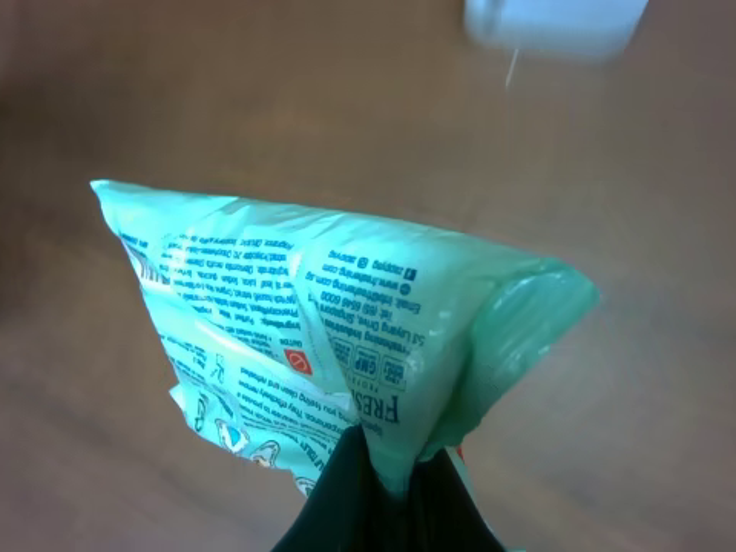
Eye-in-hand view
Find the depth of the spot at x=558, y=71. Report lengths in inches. Looks like 10.4in.
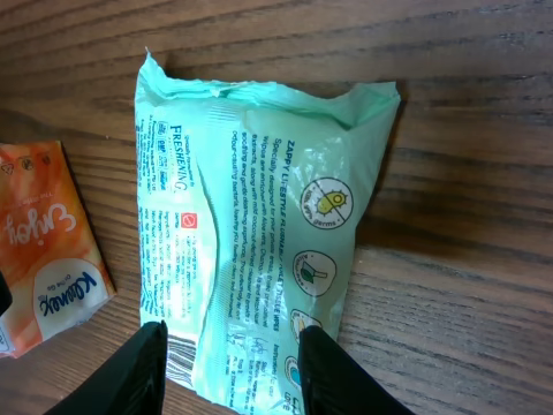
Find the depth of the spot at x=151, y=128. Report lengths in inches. Looks like 4.3in.
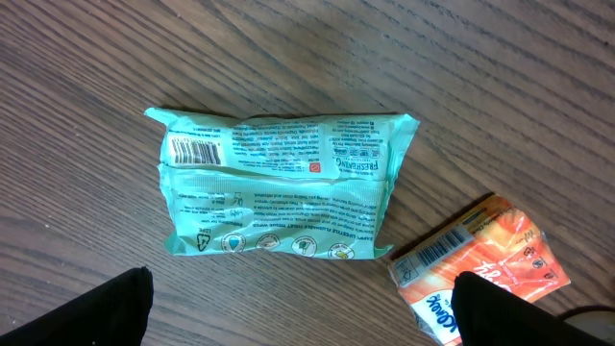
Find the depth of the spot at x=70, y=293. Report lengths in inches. Looks like 8.0in.
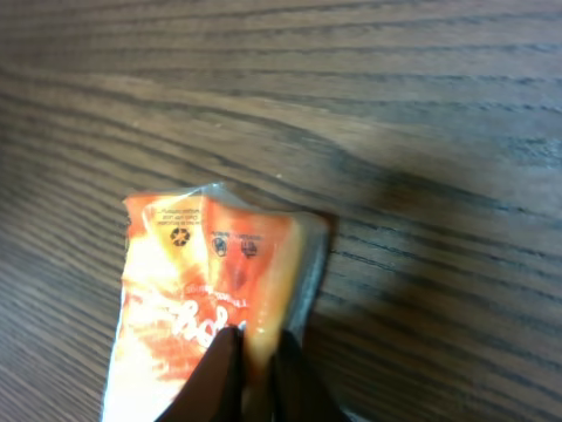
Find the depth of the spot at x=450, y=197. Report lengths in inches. Looks like 3.7in.
